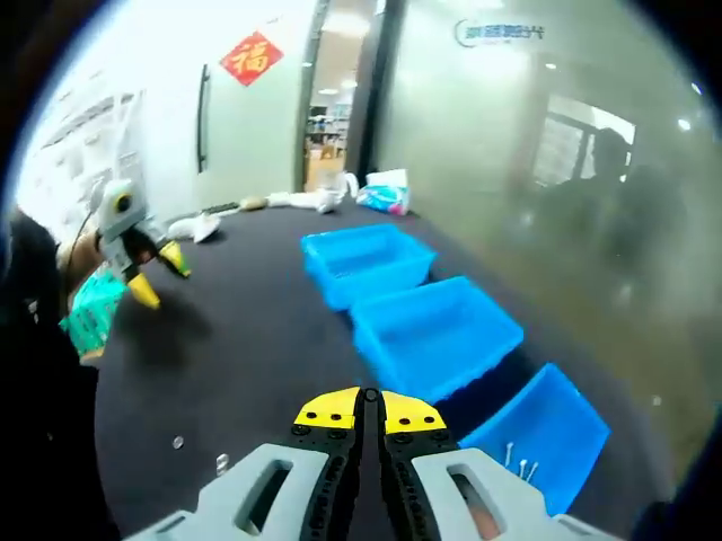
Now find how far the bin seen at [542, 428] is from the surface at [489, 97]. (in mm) 560 millimetres
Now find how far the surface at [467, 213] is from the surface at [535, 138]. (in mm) 229 millimetres
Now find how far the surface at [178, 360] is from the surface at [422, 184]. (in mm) 620 millimetres
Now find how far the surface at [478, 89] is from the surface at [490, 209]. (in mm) 270 millimetres
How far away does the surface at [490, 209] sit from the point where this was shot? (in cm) 42.7 centimetres
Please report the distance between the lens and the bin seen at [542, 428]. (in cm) 17.1 centimetres
